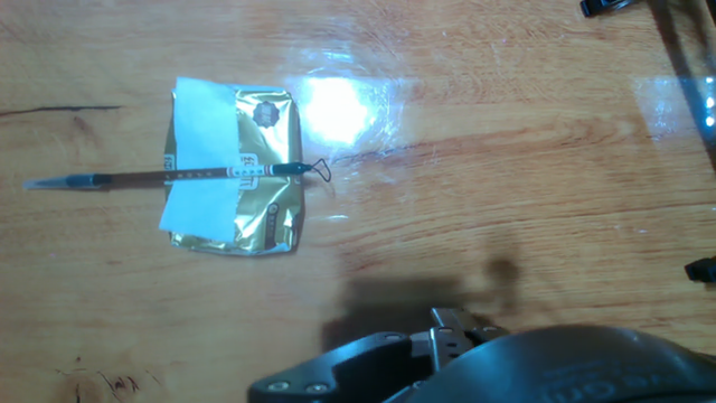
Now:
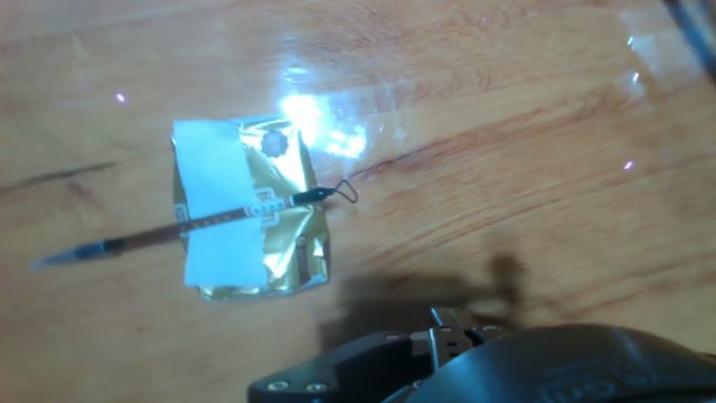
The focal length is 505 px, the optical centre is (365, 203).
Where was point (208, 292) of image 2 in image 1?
[178, 239]
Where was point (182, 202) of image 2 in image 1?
[172, 152]
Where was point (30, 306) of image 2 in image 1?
[18, 223]
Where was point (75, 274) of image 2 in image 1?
[64, 202]
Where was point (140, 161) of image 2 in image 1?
[142, 109]
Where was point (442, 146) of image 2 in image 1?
[427, 147]
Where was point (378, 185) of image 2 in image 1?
[360, 173]
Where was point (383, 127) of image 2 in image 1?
[374, 119]
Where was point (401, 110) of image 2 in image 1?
[394, 106]
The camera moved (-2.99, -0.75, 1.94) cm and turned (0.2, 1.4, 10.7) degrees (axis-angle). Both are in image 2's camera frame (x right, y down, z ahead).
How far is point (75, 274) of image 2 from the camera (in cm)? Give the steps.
In image 1: (64, 202)
Lens distortion: small
Without the rotation = (64, 202) rotated by (-0.2, -1.4, -10.7) degrees = (52, 262)
Parallax in x = 52 − 75 = -23 px
Pixels from centre = 52 − 365 = -313 px
Depth = (focal length × move right − pixels from centre × move ahead) / parallax = (505 × (-2.99) − (-313) × 1.94) / (-23) = (-1509.95 − (-607.22)) / (-23) = -902.73 / (-23) = 39.2 cm
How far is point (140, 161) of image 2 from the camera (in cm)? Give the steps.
In image 1: (142, 109)
Lens distortion: small
Without the rotation = (142, 109) rotated by (-0.2, -1.4, -10.7) degrees = (114, 154)
Parallax in x = 114 − 140 = -26 px
Pixels from centre = 114 − 365 = -251 px
Depth = (focal length × move right − pixels from centre × move ahead) / parallax = (505 × (-2.99) − (-251) × 1.94) / (-26) = (-1509.95 − (-486.94)) / (-26) = -1023.01 / (-26) = 39.3 cm
